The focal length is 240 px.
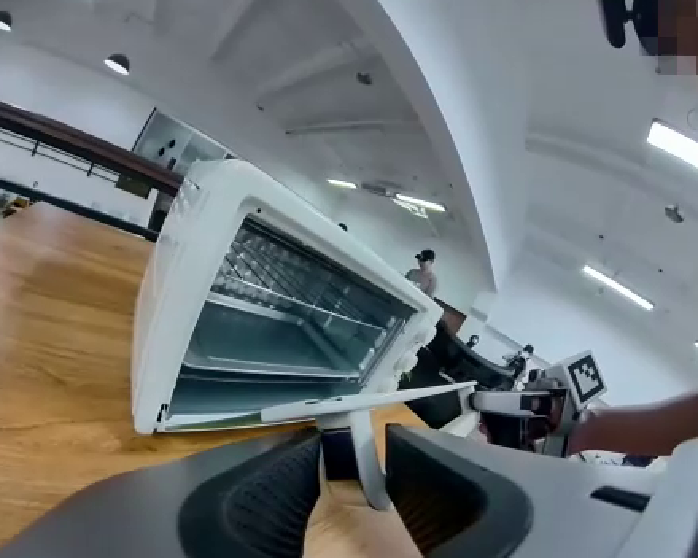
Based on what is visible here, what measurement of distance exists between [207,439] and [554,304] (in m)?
5.41

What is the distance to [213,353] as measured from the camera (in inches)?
9.96

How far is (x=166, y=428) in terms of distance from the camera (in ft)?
0.56

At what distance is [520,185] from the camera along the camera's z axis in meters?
2.88

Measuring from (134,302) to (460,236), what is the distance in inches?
215.80

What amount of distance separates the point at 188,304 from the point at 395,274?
0.746 feet

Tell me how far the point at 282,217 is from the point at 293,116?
576.6cm

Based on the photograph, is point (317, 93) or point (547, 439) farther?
point (317, 93)

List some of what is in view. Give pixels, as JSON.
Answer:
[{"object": "post", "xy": [371, 455]}]

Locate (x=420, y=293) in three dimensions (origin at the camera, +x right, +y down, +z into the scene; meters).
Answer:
(0.112, 0.021, 0.366)

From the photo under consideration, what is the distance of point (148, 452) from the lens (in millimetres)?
157

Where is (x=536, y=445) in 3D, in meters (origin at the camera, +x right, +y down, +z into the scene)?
(0.246, 0.209, 0.218)

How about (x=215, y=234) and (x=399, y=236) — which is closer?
(x=215, y=234)

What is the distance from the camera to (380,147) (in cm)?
421.6

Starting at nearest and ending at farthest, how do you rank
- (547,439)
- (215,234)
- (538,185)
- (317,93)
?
(215,234) → (547,439) → (538,185) → (317,93)

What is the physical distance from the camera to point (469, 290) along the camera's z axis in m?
4.79

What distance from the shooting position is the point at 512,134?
221.9 cm

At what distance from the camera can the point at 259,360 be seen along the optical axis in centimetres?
30.5
